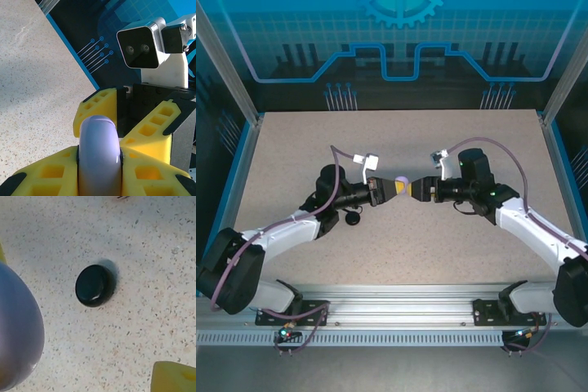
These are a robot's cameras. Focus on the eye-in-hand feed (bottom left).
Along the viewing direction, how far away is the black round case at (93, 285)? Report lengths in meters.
around 0.342 m

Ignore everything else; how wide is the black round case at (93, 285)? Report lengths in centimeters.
around 4.5 cm

